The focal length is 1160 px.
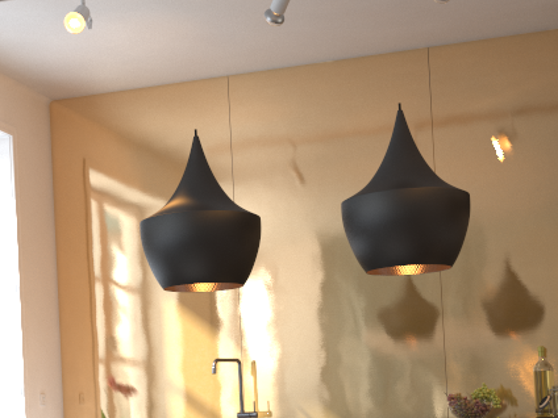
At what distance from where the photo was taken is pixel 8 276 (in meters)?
6.06

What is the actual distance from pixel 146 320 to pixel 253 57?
4.93 ft

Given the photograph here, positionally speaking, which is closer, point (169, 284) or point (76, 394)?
point (169, 284)

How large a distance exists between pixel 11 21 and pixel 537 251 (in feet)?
8.95

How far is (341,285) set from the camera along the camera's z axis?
19.9ft

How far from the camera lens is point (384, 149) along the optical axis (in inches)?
241

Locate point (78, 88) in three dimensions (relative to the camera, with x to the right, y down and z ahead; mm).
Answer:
(-1096, -647, 6478)

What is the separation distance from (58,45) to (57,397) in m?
1.91

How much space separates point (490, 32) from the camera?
5952 mm

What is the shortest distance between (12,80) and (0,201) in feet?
2.11

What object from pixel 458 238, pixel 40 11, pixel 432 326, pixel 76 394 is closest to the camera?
pixel 458 238

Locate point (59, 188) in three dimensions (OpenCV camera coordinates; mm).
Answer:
(-1230, -111, 6580)

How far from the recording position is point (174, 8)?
5342 mm

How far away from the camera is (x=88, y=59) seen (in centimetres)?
599

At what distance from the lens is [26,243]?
20.4 feet

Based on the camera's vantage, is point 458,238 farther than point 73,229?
No

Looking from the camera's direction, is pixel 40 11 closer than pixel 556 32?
Yes

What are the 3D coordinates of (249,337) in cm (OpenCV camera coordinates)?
(-16, 68, 615)

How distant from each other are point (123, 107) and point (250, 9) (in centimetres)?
138

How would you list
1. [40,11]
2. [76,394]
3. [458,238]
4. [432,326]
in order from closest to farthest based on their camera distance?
[458,238] → [40,11] → [432,326] → [76,394]

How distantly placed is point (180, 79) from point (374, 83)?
3.45 feet

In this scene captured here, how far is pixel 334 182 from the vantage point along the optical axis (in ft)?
20.2

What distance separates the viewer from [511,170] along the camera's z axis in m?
5.92
